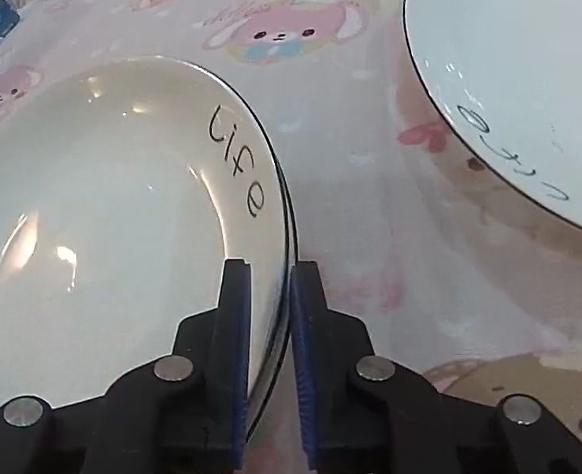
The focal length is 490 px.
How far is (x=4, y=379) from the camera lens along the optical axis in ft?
0.586

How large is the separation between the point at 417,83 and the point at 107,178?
13.5 cm

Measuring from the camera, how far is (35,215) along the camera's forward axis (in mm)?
205

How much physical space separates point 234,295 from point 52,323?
0.117 meters

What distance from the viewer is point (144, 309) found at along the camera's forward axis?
0.169 m

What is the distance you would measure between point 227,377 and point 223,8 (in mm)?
228

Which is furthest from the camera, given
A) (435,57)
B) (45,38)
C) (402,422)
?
(45,38)

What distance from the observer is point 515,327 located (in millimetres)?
135

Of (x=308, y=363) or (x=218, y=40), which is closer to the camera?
(x=308, y=363)

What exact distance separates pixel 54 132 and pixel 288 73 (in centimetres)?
11.1

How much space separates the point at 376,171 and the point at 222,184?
56mm

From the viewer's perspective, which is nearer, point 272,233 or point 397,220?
point 272,233

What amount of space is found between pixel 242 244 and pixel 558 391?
0.352 feet

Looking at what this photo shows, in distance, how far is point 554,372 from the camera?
0.125m

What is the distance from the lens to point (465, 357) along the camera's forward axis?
0.451ft

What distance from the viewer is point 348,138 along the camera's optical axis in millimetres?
184

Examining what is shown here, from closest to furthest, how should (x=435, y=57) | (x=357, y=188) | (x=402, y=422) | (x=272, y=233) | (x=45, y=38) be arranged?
(x=402, y=422)
(x=272, y=233)
(x=435, y=57)
(x=357, y=188)
(x=45, y=38)

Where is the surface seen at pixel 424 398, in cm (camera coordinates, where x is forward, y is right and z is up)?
(7.6, 2.2, -2.7)

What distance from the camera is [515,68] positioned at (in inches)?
6.43

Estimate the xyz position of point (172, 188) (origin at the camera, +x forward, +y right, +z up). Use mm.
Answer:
(177, -44, 17)

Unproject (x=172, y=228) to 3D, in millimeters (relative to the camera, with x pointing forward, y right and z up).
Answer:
(173, -43, 3)

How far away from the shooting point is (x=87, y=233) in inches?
7.57

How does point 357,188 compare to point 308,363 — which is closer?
point 308,363
